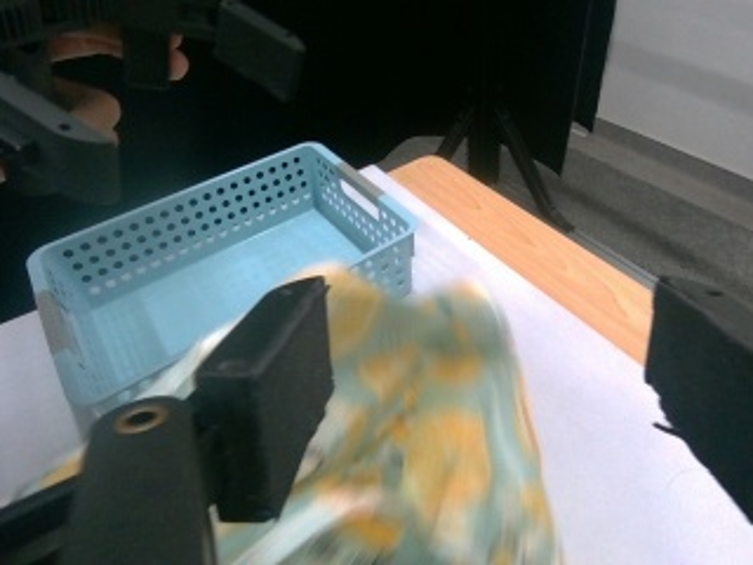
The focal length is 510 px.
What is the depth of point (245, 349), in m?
0.069
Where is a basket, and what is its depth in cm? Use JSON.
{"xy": [163, 274], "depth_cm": 53.8}
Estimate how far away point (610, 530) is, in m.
0.344
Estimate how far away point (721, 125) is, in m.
1.554
